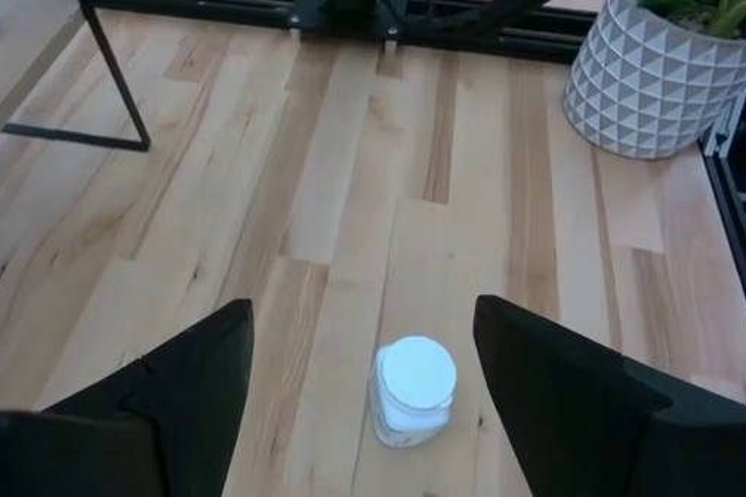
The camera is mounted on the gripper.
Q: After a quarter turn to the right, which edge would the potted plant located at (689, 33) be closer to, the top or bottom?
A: Bottom.
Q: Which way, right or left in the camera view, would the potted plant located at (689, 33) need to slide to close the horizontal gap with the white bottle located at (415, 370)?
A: Left.
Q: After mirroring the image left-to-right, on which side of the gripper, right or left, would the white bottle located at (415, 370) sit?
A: Left.
